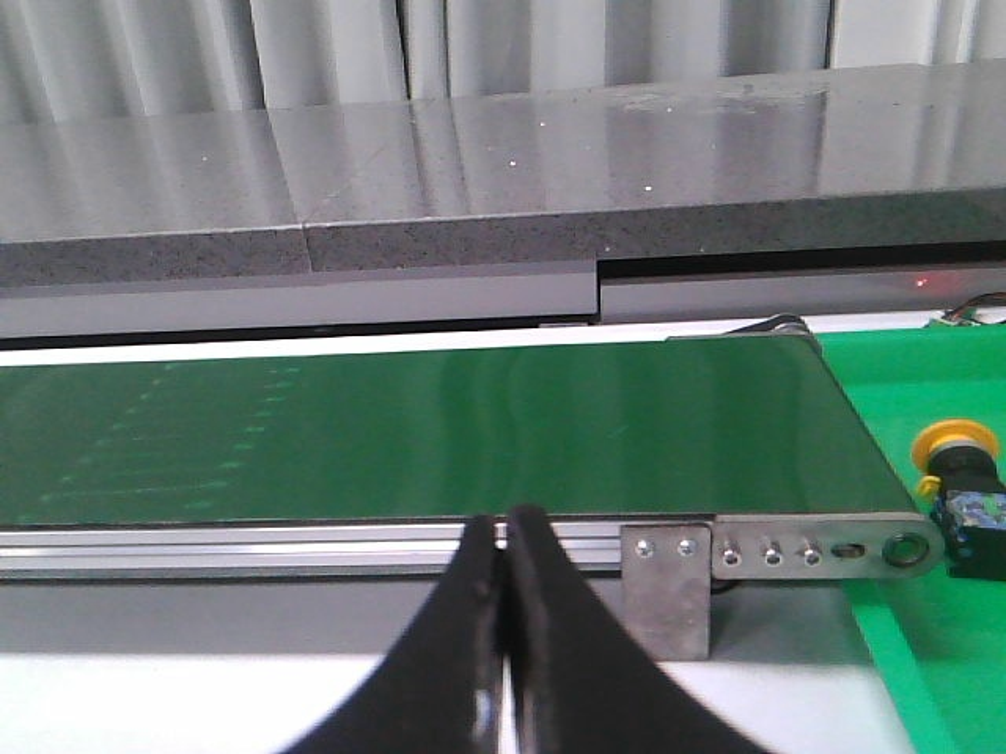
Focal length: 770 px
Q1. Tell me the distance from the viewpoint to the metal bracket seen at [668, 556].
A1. Approximately 0.297 metres.

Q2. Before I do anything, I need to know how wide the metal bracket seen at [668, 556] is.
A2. Approximately 0.033 metres.

